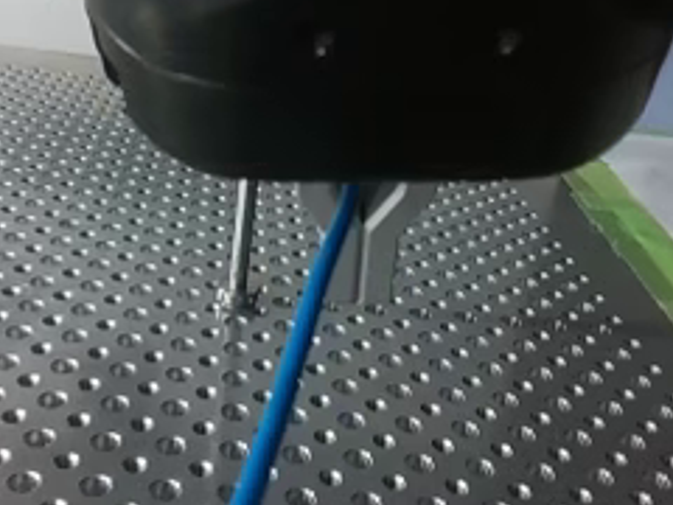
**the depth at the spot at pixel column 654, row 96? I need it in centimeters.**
91.2 centimeters

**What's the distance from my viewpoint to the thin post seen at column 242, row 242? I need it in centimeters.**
34.1 centimeters

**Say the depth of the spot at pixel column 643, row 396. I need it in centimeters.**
33.5 centimeters

